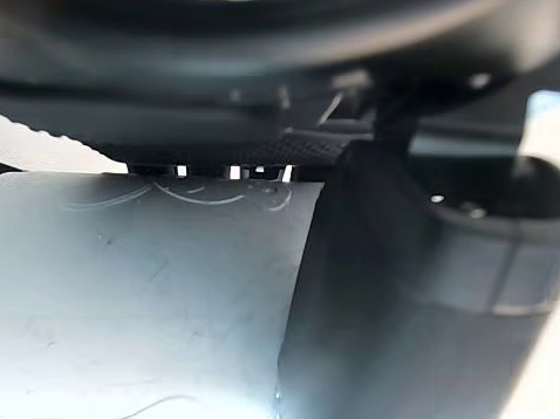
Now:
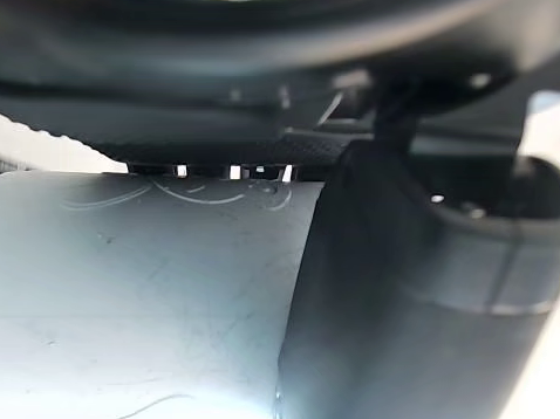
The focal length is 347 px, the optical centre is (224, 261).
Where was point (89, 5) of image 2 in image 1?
on the gripper
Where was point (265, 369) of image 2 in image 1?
moved
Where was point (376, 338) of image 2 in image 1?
on the gripper
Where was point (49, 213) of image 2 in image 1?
moved
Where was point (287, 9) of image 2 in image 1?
on the gripper
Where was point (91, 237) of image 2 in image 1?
moved
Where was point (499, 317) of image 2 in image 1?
on the gripper
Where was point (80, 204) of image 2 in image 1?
moved
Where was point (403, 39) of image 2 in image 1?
on the gripper
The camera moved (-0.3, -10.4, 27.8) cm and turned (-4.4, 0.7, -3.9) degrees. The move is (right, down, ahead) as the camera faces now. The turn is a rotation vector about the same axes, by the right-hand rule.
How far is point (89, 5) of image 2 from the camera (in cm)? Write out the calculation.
Match in image 1: it moves with the camera, so can't triangulate
Depth ≈ 4.1 cm
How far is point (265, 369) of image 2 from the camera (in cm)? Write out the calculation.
Match in image 1: it moved, so can't triangulate
Depth ≈ 7.9 cm
